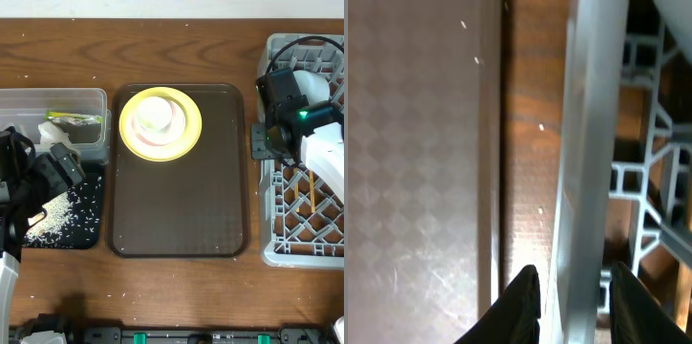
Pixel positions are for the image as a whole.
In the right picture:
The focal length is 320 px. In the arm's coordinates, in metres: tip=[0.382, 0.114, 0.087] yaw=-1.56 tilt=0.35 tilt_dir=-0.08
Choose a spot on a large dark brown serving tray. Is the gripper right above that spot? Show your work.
Large dark brown serving tray: at (374, 196)
Spot straight below the gripper: (567, 291)
Offset right in the picture ~ -0.111 m
Offset up in the picture ~ 0.014 m
Picture right, in the arm's axes = (cos(yaw), sin(yaw)) = (cos(-1.56), sin(-1.56)) = (0.011, -1.000)
Picture up, in the arm's axes = (-sin(yaw), cos(yaw)) = (1.000, 0.011)
Move = offset right * picture right + offset up * picture up = -0.111 * (0.011, -1.000) + 0.014 * (1.000, 0.011) = (0.013, 0.111) m
New position = tip + move = (0.382, 0.114) + (0.013, 0.111) = (0.395, 0.225) m
Distance to move = sqrt(0.013**2 + 0.111**2) = 0.112 m
Lined up (within 0.02 m)? 0.112 >= 0.02, so no
